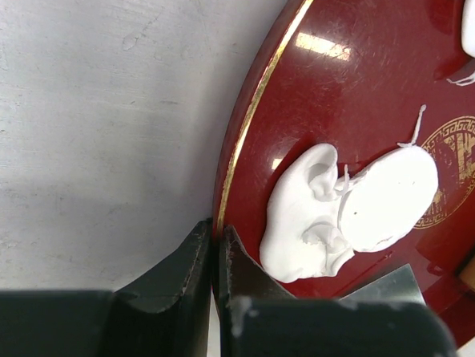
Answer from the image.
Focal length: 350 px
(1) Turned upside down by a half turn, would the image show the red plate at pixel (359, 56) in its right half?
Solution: no
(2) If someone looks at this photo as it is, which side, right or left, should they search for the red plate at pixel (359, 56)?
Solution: right
